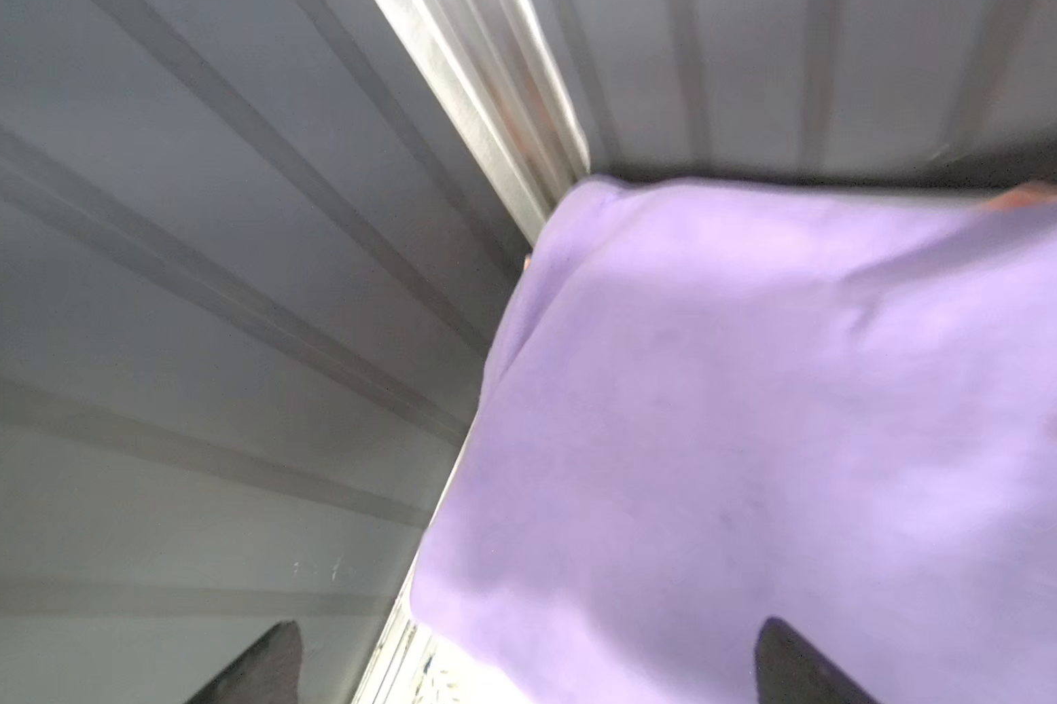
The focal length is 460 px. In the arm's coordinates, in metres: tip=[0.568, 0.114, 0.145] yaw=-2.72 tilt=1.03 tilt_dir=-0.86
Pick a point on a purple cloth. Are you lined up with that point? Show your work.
Purple cloth: at (831, 413)
Where the gripper would land, going straight down: (599, 651)
Gap right in the image ≈ 0.079 m
Gap up in the image ≈ 0.061 m
Image right, in the arm's axes = (cos(yaw), sin(yaw)) = (cos(-2.72), sin(-2.72)) = (-0.912, -0.409)
Image up, in the arm's axes = (-sin(yaw), cos(yaw)) = (0.409, -0.912)
Move = gap right × image right + gap up × image up = 0.079 × (-0.912, -0.409) + 0.061 × (0.409, -0.912) = (-0.047, -0.088) m
Goal = tip + move = (0.568, 0.114) + (-0.047, -0.088) = (0.521, 0.026) m
Length of the move = √((-0.047)² + (-0.088)²) = 0.100 m
Lined up (within 0.02 m)? 0.100 ≥ 0.02, so no
